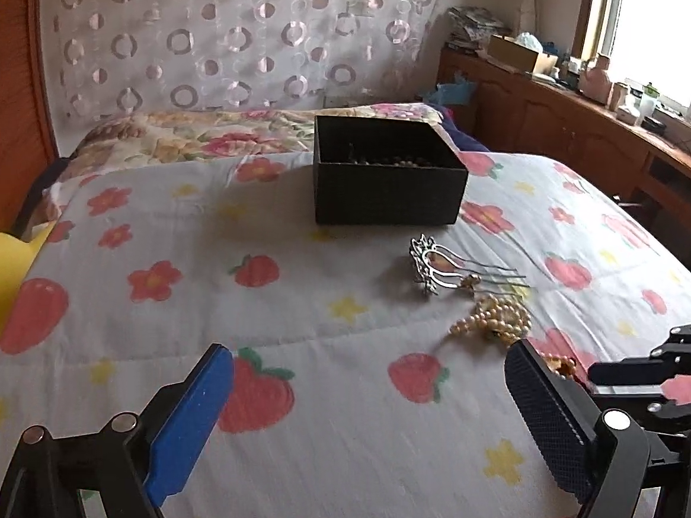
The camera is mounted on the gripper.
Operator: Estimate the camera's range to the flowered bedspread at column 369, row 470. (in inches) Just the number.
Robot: 6.0
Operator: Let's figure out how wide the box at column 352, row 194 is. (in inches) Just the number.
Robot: 4.9
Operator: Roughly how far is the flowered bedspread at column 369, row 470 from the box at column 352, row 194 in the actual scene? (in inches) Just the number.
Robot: 8.0
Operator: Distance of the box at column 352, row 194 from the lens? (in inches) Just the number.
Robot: 11.4
